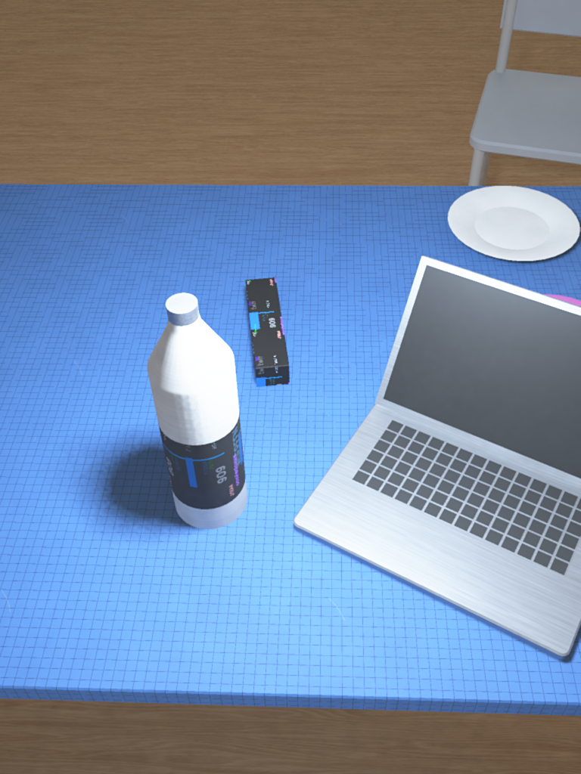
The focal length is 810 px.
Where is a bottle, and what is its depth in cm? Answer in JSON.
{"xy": [198, 417], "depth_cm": 81.9}
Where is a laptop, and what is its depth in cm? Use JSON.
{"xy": [470, 459], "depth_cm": 101.1}
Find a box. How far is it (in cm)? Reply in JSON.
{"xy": [267, 332], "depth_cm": 114.1}
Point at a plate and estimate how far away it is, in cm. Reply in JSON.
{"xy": [514, 223], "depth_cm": 136.8}
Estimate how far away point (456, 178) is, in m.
2.730
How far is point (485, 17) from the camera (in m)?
3.639
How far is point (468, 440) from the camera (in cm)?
103.0
